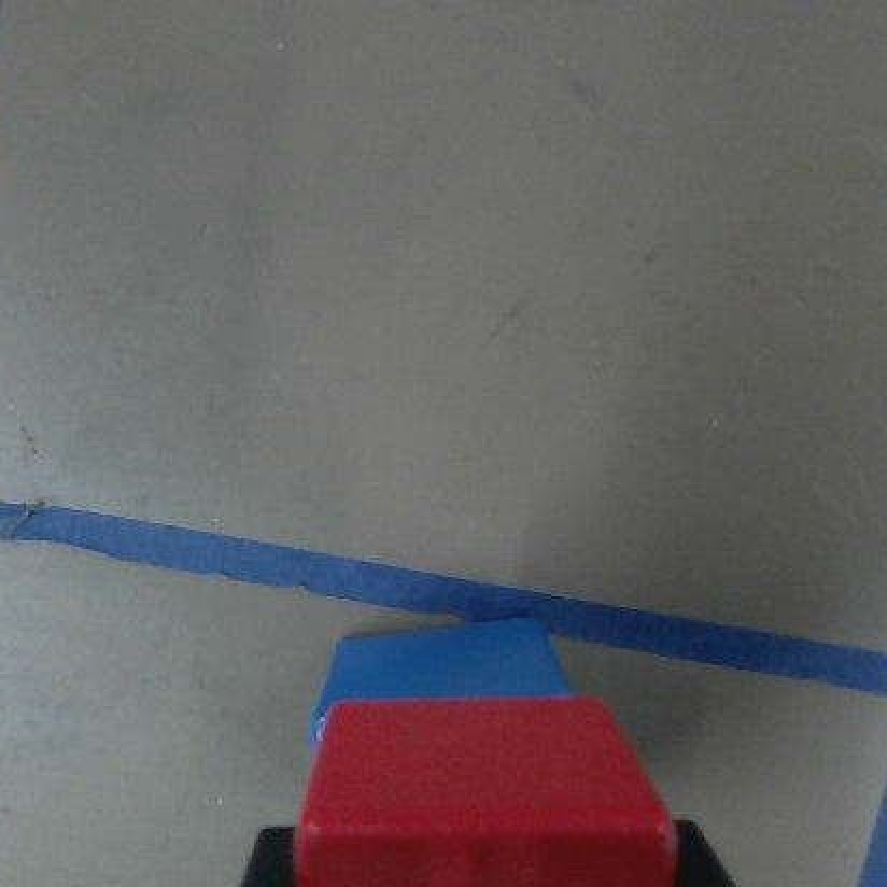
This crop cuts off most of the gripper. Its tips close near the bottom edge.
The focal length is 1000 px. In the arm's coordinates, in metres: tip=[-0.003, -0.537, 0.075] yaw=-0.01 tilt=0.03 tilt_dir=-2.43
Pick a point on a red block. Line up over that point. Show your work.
Red block: pixel (483, 864)
Going straight down, the gripper lands at: (476, 884)
Error right in the picture ≈ 0.000 m
Error up in the picture ≈ 0.020 m
Picture right, in the arm's axes = (cos(yaw), sin(yaw)) = (cos(-0.01), sin(-0.01)) = (1.000, -0.010)
Picture up, in the arm's axes = (-sin(yaw), cos(yaw)) = (0.010, 1.000)
Move = error right × picture right + error up × picture up = 0.000 × (1.000, -0.010) + 0.020 × (0.010, 1.000) = (0.000, 0.020) m
Goal = tip + move = (-0.003, -0.537) + (0.000, 0.020) = (-0.003, -0.517) m
Distance to move = √(0.000² + 0.020²) = 0.02000 m
Already lined up (within 0.02 m)? 0.02000 ≥ 0.02, so no
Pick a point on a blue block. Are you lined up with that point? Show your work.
Blue block: pixel (438, 666)
Going straight down, the gripper lands at: (476, 884)
Error right in the picture ≈ -0.005 m
Error up in the picture ≈ 0.022 m
Picture right, in the arm's axes = (cos(yaw), sin(yaw)) = (cos(-0.01), sin(-0.01)) = (1.000, -0.010)
Picture up, in the arm's axes = (-sin(yaw), cos(yaw)) = (0.010, 1.000)
Move = error right × picture right + error up × picture up = -0.005 × (1.000, -0.010) + 0.022 × (0.010, 1.000) = (-0.005, 0.022) m
Goal = tip + move = (-0.003, -0.537) + (-0.005, 0.022) = (-0.008, -0.515) m
Distance to move = √((-0.005)² + 0.022²) = 0.023 m
Lined up (within 0.02 m)? 0.023 ≥ 0.02, so no
